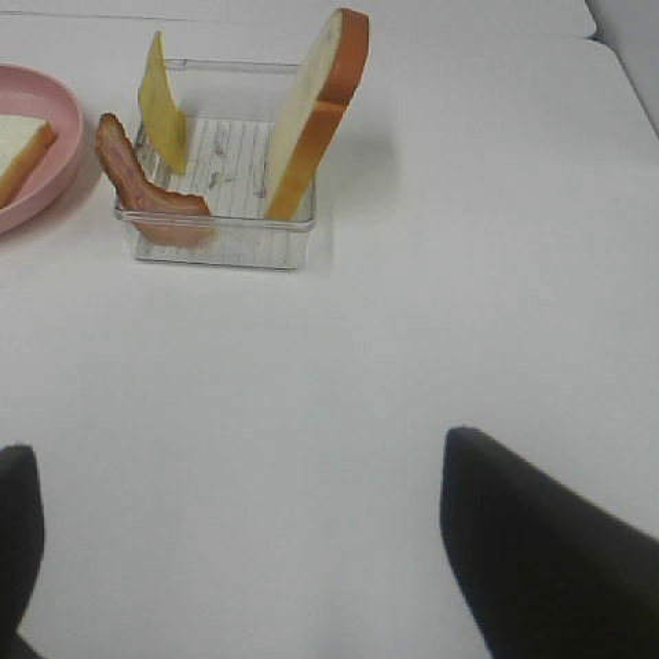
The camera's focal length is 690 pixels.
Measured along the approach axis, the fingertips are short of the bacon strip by 353 millimetres.
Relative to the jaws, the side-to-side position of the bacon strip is 53 millimetres to the left.
